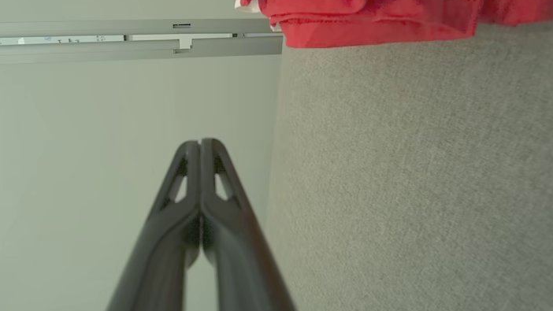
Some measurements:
Tell me if pixel (x=314, y=83) is beyond 0.2 meters from the camera.
Options: No | Yes
Yes
How far does pixel (x=530, y=100) sit from pixel (x=366, y=277)?
Options: 0.081 meters | 0.375 meters | 0.174 meters
0.174 meters
What's the camera's distance to pixel (x=113, y=20)?
Options: 1.221 meters | 0.674 meters
0.674 meters
Work out how far pixel (x=530, y=100) is from the camera's viewpoint.
Options: 0.374 meters | 0.171 meters | 0.814 meters
0.171 meters
With pixel (x=366, y=277) as zero, what's the depth of pixel (x=20, y=143)?
Options: 0.414 meters | 0.740 meters
0.414 meters
Is pixel (x=99, y=237) nearer the camera than pixel (x=544, y=50), or is it the reverse?
Options: pixel (x=99, y=237) | pixel (x=544, y=50)
pixel (x=544, y=50)
what is distance between pixel (x=99, y=237) and pixel (x=20, y=143)
Options: 0.191 meters | 0.301 meters | 0.476 meters
0.301 meters
